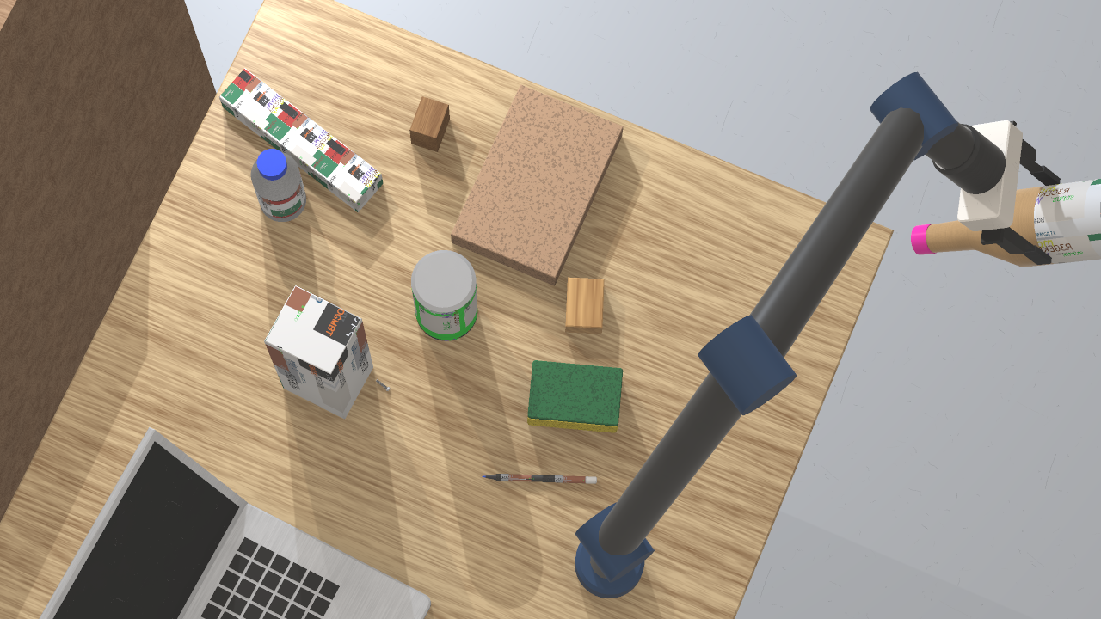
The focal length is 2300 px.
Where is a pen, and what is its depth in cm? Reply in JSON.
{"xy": [543, 478], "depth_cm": 238.6}
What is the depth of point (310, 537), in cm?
236.1
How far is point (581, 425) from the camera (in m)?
2.388
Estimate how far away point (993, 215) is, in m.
2.098
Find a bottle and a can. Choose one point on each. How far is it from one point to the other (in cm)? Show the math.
Bottle: at (278, 186), depth ~ 237.2 cm
Can: at (445, 295), depth ~ 231.8 cm
Difference across the image ~ 20.8 cm
Depth difference = 237.2 - 231.8 = 5.4 cm
Straight-line distance = sqrt(difference across the image**2 + depth difference**2) = sqrt(20.8**2 + 5.4**2) = 21.5 cm
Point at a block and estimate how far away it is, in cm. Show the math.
Pixel: (584, 305)
Opposite edges: (583, 333), (586, 279)
Span in the image = sqrt((586 - 583)**2 + (333 - 279)**2) = 54 px
Actual span ~ 5.8 cm
Depth = focal length * actual span / span in the image = 2300 * 5.8 / 54 = 247.0 cm
